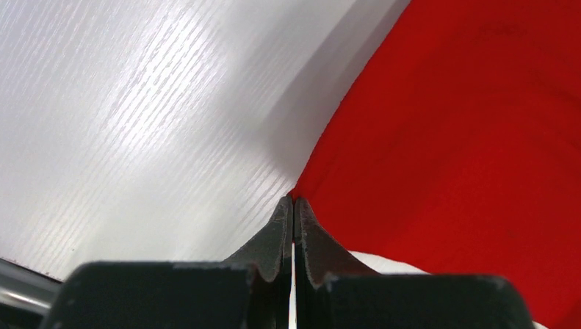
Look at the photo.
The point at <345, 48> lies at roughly 16.8 centimetres from the camera.
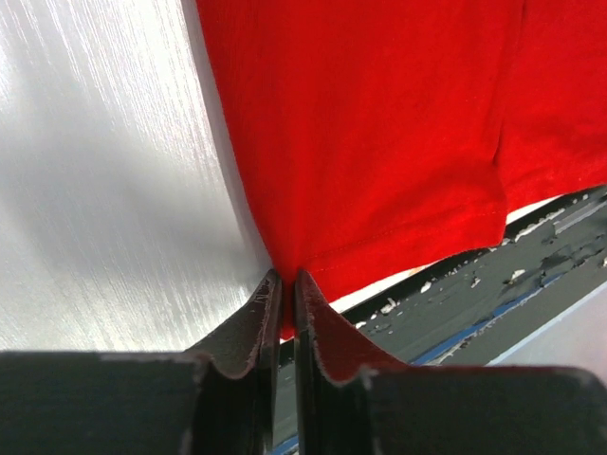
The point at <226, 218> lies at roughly 12.7 centimetres from the camera.
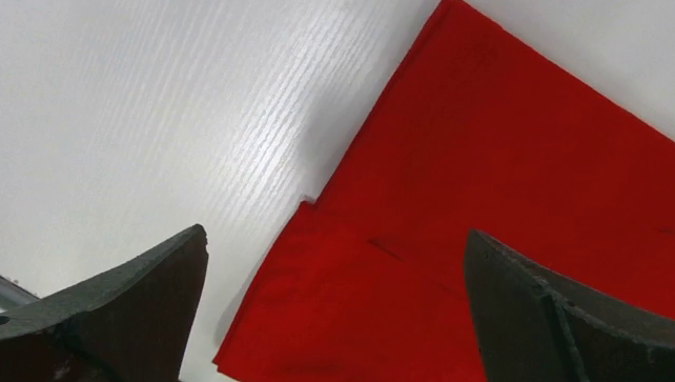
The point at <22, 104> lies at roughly 23.1 centimetres from the camera.
